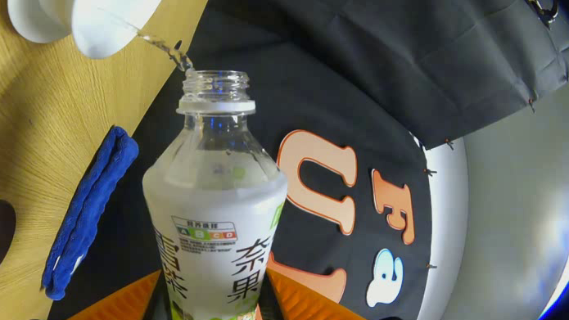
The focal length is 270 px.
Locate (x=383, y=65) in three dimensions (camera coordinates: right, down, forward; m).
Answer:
(0.455, -0.442, 1.019)

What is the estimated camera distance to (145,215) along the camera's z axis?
0.505 meters

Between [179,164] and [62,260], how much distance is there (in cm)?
44.7

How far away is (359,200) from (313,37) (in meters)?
0.694

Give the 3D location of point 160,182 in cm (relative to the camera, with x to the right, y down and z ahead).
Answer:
(-4.2, 0.9, 8.2)

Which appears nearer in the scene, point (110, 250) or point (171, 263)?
point (171, 263)

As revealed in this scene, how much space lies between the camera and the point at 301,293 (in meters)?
0.112

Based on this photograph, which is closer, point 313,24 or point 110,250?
point 110,250

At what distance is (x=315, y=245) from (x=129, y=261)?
20.01 inches

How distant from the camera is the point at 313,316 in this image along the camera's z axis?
3.59 inches

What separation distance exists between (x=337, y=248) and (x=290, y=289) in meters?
0.733

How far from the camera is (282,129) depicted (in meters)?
0.800

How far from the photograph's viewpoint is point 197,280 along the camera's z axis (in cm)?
9.3

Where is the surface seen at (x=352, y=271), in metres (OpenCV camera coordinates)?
(0.253, 0.414, 0.798)

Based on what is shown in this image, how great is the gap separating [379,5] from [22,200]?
1164 millimetres

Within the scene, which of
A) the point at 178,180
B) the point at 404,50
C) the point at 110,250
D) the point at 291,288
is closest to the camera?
the point at 178,180

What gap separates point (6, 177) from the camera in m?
0.115

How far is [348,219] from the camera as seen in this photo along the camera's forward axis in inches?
33.56

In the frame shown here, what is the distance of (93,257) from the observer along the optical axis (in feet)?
1.446

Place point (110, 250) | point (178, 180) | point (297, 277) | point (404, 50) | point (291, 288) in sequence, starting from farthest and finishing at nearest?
point (404, 50) → point (297, 277) → point (110, 250) → point (291, 288) → point (178, 180)

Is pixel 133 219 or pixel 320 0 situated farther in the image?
pixel 320 0

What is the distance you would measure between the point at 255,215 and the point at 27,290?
45.3cm

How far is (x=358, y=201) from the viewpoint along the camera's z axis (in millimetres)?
920
